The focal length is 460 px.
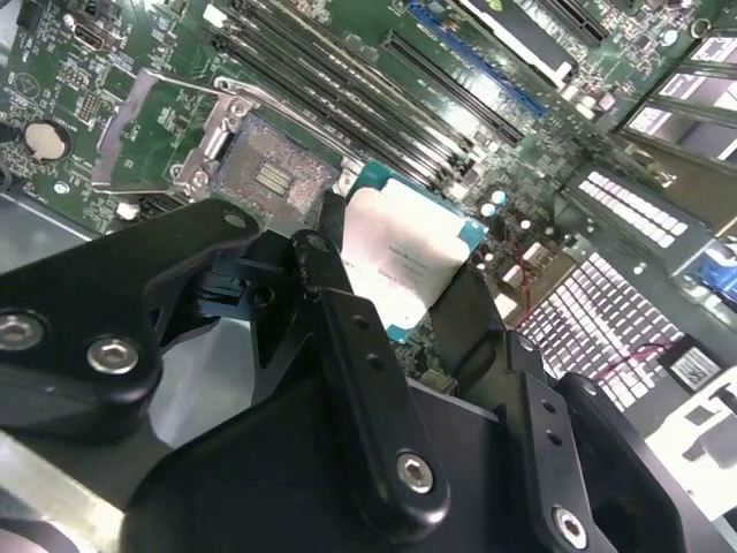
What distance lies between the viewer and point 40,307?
62 millimetres

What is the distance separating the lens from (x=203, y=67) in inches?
9.26

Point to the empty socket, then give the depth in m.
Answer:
(273, 173), 0.260 m

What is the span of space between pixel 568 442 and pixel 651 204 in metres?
0.159

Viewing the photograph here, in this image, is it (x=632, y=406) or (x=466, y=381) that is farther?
(x=632, y=406)

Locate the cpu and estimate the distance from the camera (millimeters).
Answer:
(404, 259), 148 millimeters

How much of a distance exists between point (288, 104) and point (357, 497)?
224mm

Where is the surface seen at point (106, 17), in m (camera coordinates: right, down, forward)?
(-0.129, -0.127, 0.223)

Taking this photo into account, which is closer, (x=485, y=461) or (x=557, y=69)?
(x=485, y=461)

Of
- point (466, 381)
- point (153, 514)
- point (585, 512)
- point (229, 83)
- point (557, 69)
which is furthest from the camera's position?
point (229, 83)

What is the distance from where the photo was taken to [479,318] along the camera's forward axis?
0.130m

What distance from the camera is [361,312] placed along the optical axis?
0.089 metres

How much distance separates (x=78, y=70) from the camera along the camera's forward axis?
23.4cm

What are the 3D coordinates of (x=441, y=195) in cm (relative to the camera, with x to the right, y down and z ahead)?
(4.2, -4.4, 25.8)

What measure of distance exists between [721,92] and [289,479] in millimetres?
311

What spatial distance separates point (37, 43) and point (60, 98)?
0.026 m

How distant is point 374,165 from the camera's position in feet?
0.446

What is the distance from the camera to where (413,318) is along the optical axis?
0.519 ft

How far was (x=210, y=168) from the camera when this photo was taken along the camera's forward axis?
10.10 inches
